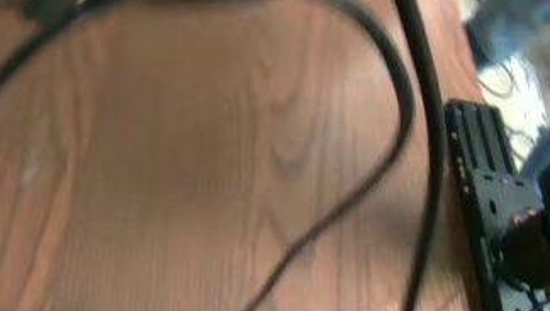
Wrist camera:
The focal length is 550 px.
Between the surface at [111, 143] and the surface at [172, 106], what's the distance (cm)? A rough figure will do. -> 8
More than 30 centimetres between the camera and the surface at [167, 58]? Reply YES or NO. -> YES.
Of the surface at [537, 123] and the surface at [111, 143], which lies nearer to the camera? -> surface at [111, 143]
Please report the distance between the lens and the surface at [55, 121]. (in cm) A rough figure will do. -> 51
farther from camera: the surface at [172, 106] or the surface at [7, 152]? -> surface at [172, 106]
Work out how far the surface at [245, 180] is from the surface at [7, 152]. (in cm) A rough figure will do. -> 23
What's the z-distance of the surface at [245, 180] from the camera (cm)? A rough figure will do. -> 54
